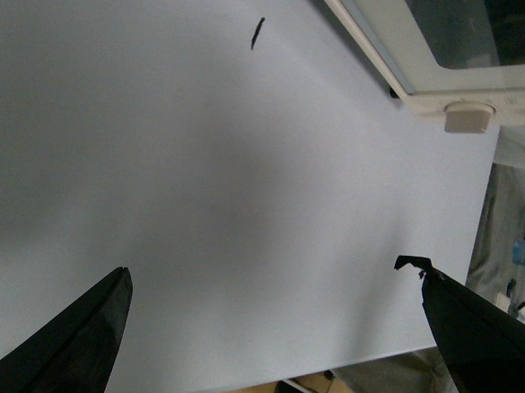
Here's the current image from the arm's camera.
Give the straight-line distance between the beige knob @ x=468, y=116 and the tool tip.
About 25.8cm straight-line.
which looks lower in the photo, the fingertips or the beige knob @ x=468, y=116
The fingertips are lower in the photo.
